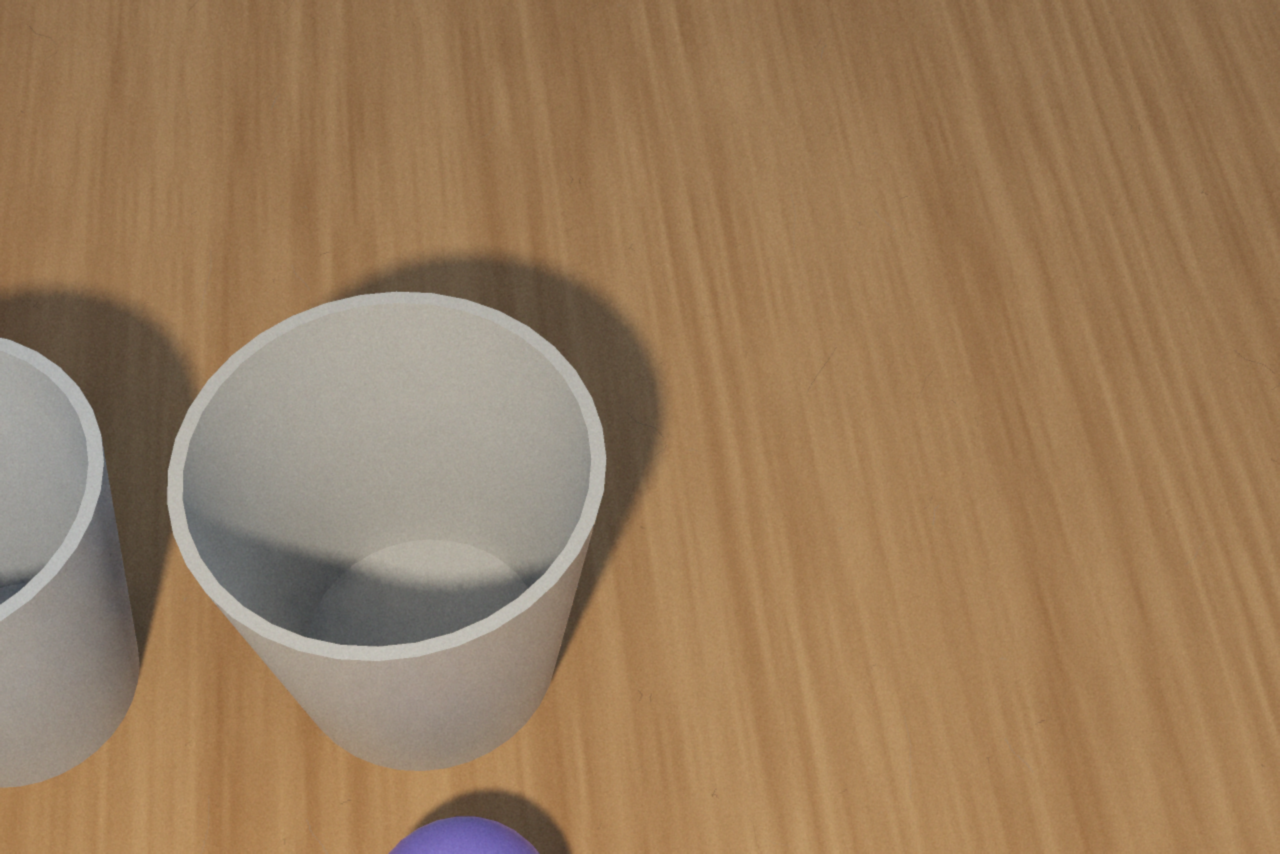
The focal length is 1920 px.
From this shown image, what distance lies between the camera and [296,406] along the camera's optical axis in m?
0.418

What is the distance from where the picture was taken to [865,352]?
50.0 centimetres

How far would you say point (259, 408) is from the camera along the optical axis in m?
0.410

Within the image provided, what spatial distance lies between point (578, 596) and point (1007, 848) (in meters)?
0.115

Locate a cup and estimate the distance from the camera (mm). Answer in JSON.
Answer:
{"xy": [395, 517], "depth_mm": 457}

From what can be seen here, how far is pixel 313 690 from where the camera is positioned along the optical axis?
1.279ft

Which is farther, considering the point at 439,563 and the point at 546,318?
the point at 546,318

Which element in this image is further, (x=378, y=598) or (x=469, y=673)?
(x=378, y=598)

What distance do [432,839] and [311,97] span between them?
0.811ft

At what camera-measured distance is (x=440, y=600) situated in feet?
1.493

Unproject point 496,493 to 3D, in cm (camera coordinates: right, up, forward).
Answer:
(-3.3, -1.5, 44.5)

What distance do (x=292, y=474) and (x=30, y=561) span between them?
0.073 meters

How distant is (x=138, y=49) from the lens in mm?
562

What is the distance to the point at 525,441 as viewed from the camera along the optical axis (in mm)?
424

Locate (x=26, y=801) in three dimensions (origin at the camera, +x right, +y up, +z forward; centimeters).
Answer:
(-13.8, -8.4, 43.2)

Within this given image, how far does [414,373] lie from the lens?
423mm

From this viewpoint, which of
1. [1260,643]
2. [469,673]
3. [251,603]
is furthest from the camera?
[1260,643]

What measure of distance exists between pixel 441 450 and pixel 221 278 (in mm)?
109
